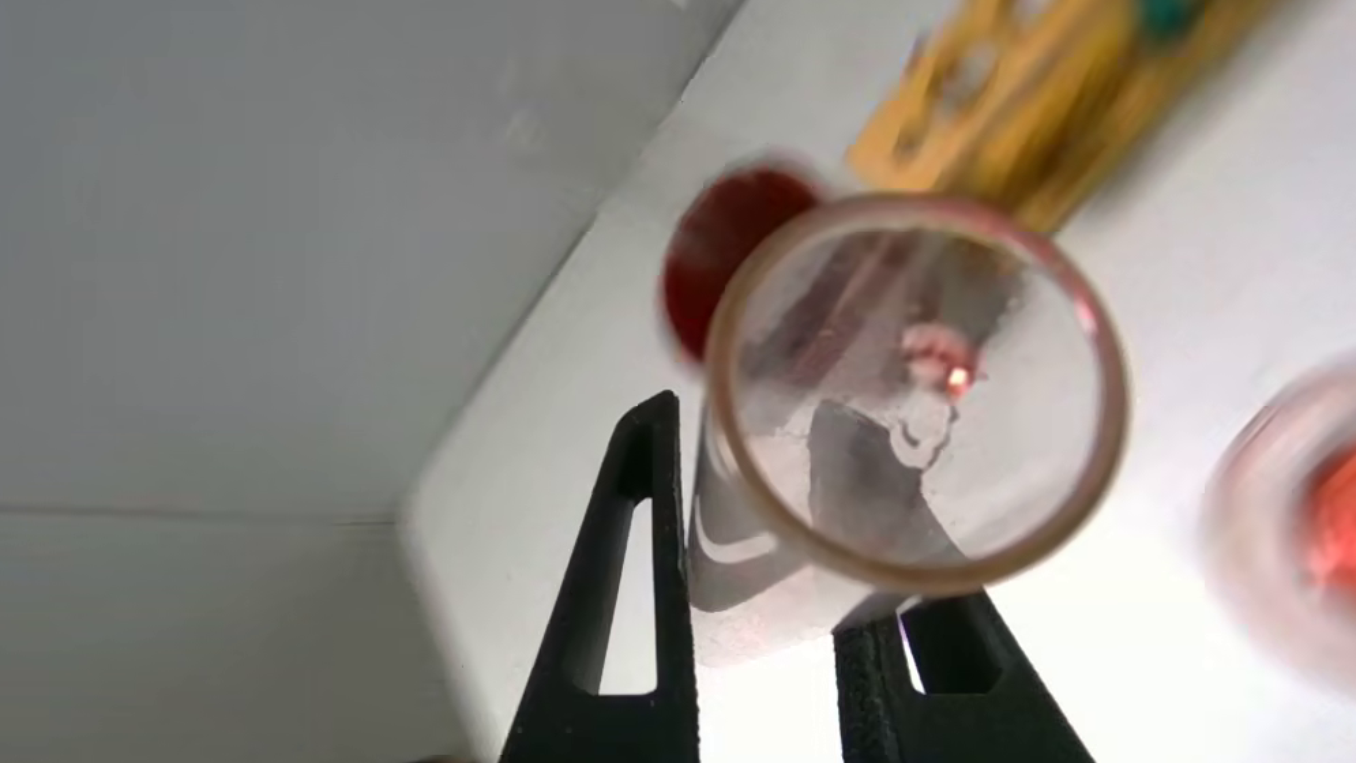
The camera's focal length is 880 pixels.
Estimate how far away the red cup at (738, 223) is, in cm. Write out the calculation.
Real size ≈ 7.4 cm
Edge pixels: (666, 321), (783, 164)
Apparent size = √((783 - 666)² + (321 - 164)²) = 196 px
Distance = focal length · real size / apparent size = 880 · 7.4 / 196 = 33.2 cm
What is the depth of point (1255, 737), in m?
0.275
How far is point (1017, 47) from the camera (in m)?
0.256
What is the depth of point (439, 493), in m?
0.598
